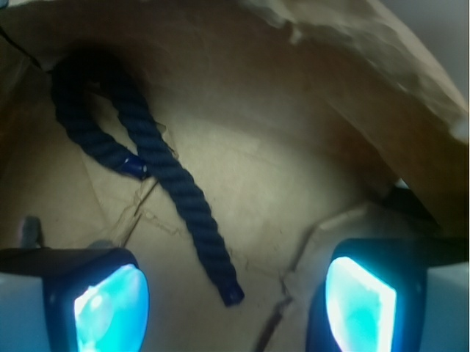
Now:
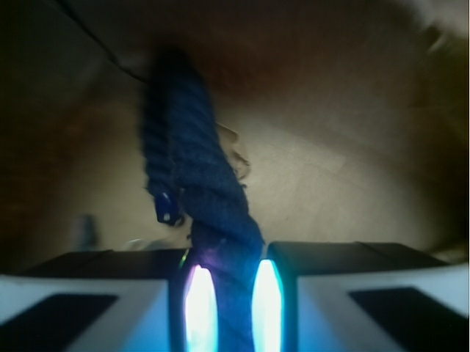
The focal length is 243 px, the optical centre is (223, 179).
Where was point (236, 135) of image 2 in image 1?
[165, 127]
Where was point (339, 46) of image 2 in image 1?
[234, 43]
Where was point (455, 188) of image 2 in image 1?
[353, 157]
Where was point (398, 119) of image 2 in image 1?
[295, 103]
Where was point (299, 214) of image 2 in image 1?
[225, 193]
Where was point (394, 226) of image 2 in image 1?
[306, 195]
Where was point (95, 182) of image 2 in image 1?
[27, 184]
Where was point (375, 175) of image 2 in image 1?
[286, 153]
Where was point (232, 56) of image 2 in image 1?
[147, 54]
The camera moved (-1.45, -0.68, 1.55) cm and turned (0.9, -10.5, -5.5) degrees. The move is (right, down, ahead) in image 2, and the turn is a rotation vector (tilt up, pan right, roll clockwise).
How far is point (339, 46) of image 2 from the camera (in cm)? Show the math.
In image 1: (234, 43)
Lens distortion: too large to triangulate
Depth ≈ 9.0 cm
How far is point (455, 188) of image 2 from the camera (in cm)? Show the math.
In image 1: (353, 157)
Lens distortion: too large to triangulate
Depth ≈ 11.6 cm
